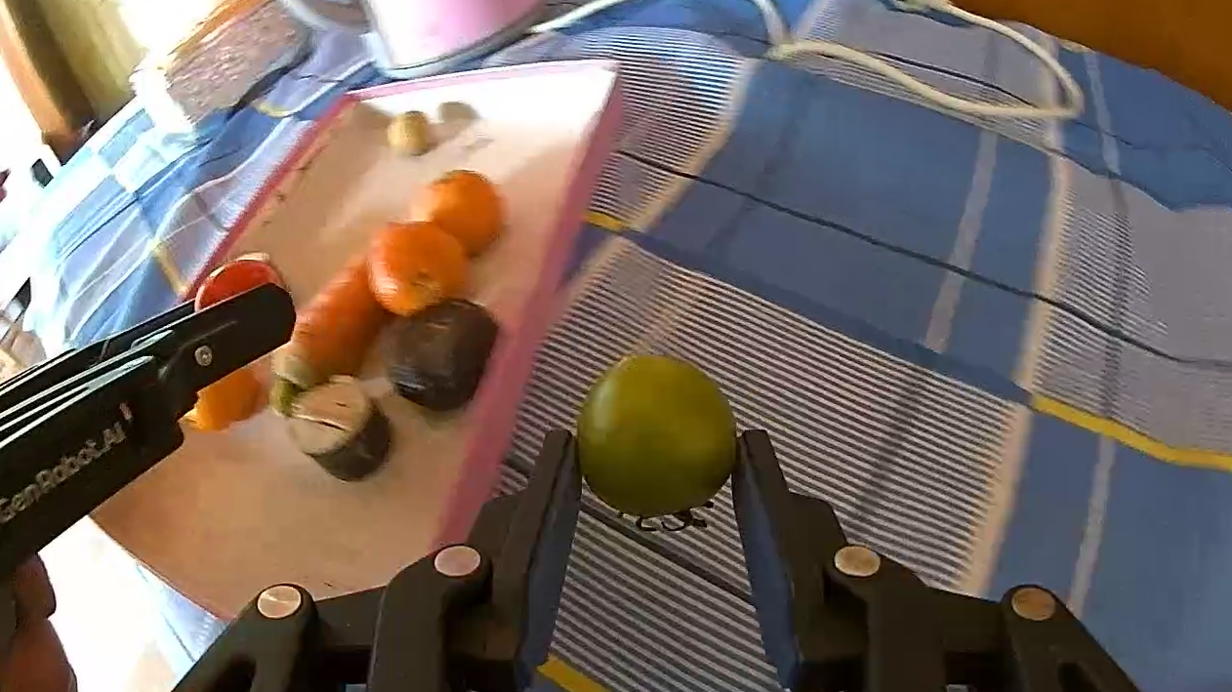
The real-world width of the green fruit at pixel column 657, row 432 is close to 32 millimetres.
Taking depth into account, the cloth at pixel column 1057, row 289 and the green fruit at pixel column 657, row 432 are 194 millimetres apart.
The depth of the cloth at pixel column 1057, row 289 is 206 millimetres.
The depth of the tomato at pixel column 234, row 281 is 146 millimetres.
